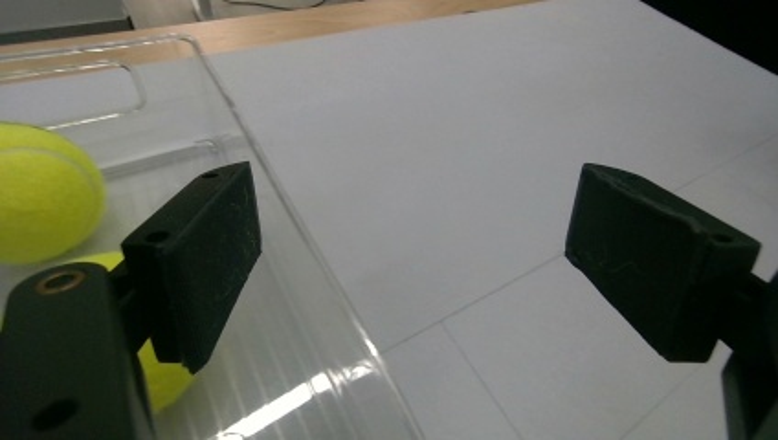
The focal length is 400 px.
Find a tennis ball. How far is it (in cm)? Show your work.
Pixel: (52, 189)
Edges: (52, 132), (52, 255)
Size in the image = 255 - 132 = 123 px
Real size ≈ 5.8 cm
Depth = focal length × real size / size in the image = 400 × 5.8 / 123 = 18.9 cm
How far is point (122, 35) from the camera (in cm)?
38.6
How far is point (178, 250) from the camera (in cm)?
6.8
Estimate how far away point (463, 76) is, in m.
0.380
